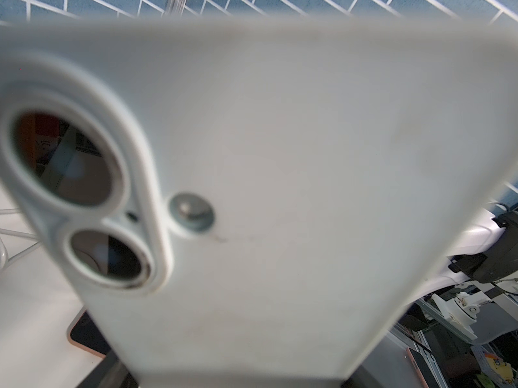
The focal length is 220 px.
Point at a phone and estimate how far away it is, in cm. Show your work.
Location: (84, 336)
Endpoints: (73, 319), (97, 355)
Span in the image = √((97 − 73)² + (355 − 319)²) = 43 px
True span ≈ 6.5 cm
Distance = focal length × true span / span in the image = 220 × 6.5 / 43 = 33.3 cm
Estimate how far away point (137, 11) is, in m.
0.522
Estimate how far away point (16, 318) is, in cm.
30.4
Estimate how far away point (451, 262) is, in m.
0.337
